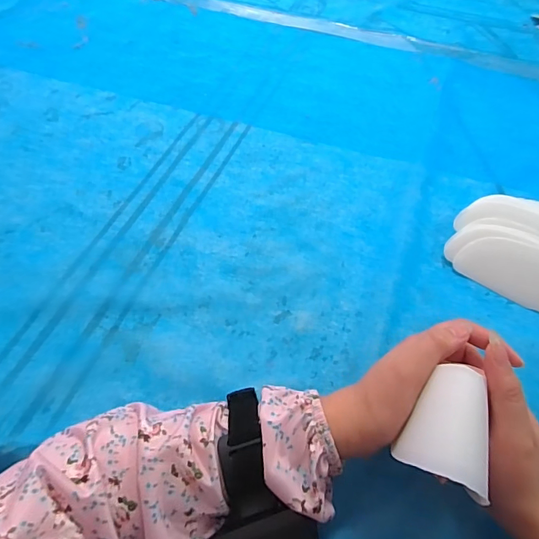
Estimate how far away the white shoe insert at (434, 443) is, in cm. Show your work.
Opposite edges: (476, 368), (477, 502)
Actual span ≈ 8.1 cm
Apparent span = √((477 - 476)² + (502 - 368)²) = 134 px
Focal length ≈ 410 px
Depth = focal length · actual span / apparent span = 410 · 8.1 / 134 = 24.8 cm
